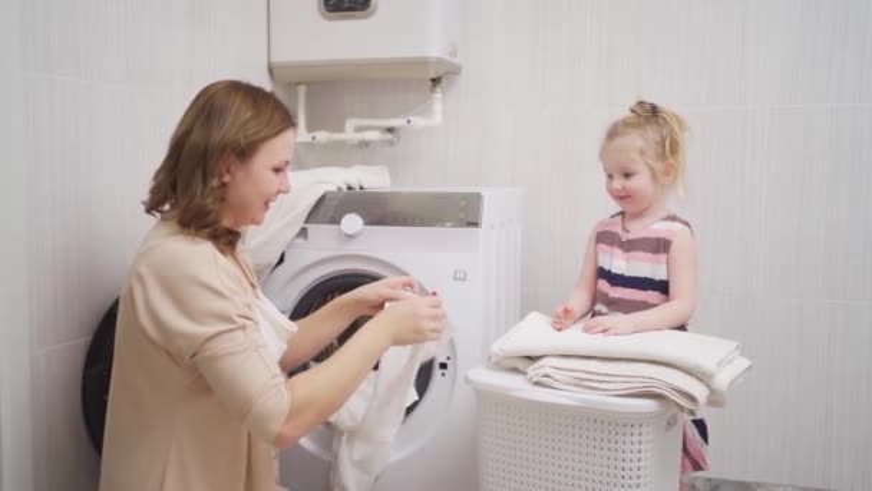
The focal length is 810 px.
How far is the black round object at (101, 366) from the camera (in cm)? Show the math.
Opposite edges: (115, 299), (96, 453)
True span ≈ 30.2 cm
Span in pixels = √((115 - 96)² + (453 - 299)²) = 155 px
Distance = focal length · true span / span in pixels = 810 · 30.2 / 155 = 157.8 cm
